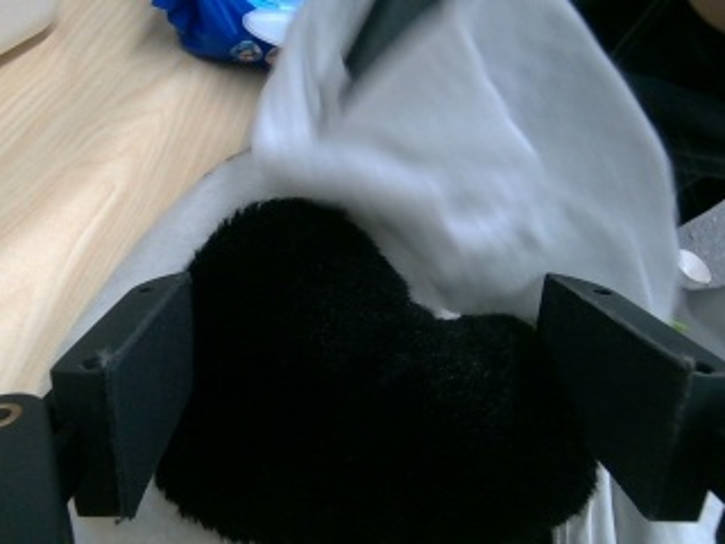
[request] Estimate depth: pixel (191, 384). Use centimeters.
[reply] Approximately 9.3 cm.
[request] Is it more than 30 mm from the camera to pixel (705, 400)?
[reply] yes
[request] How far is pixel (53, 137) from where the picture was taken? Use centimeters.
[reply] It's about 26.0 cm away.
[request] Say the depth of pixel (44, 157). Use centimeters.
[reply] It's roughly 25.1 cm from the lens.
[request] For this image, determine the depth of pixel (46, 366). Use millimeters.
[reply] Its depth is about 196 mm.
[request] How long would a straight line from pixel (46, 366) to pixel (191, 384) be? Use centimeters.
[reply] Just about 14.4 cm.
